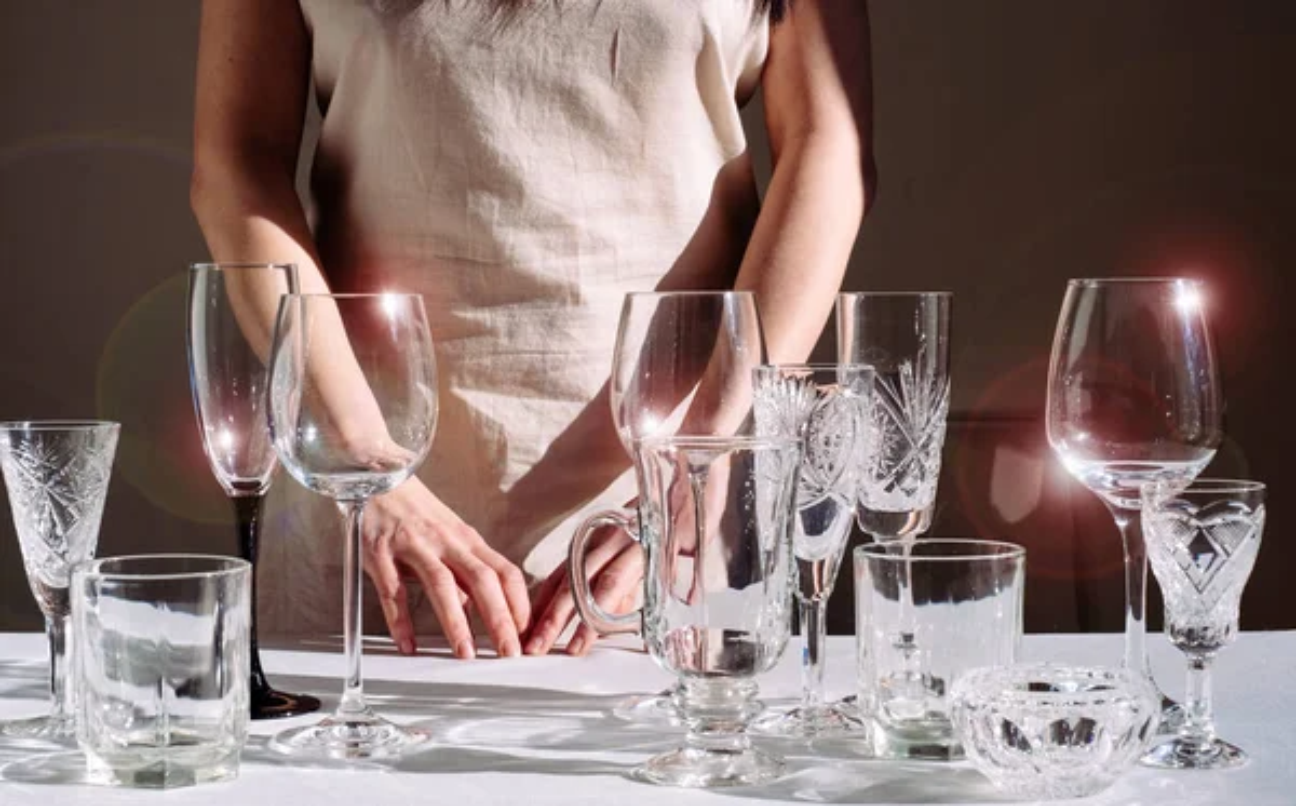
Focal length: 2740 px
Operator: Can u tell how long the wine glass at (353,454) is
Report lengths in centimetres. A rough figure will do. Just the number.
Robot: 21
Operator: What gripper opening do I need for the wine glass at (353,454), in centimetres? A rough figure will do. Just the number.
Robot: 7
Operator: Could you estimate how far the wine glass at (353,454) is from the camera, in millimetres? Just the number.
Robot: 1264
